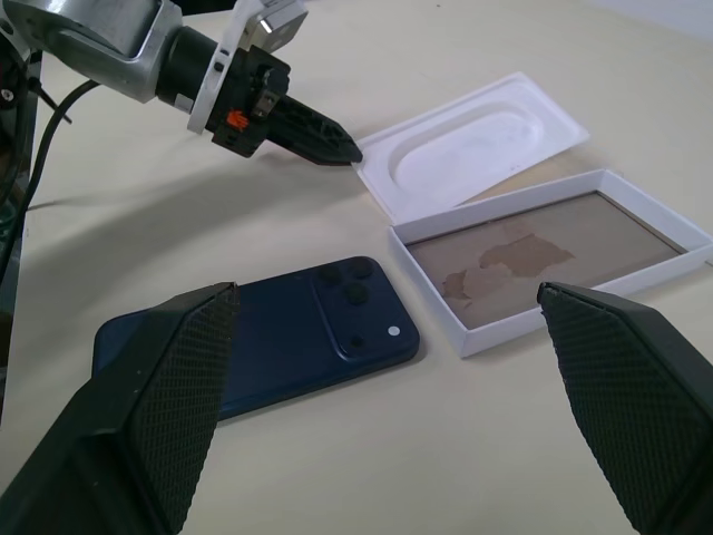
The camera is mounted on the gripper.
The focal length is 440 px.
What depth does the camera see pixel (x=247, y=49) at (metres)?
0.266 m
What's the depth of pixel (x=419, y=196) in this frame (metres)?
0.306 m
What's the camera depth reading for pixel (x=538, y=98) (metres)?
0.363 m
